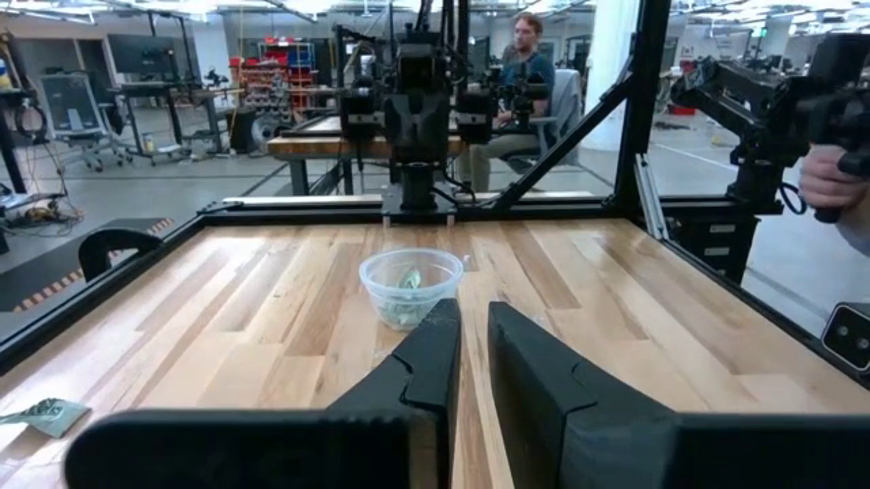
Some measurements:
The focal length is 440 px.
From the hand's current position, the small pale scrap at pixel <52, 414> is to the left.
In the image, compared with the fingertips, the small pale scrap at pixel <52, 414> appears lower.
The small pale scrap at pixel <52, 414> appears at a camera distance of 323 mm.
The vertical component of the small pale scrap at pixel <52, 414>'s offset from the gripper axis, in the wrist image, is 171 mm down.
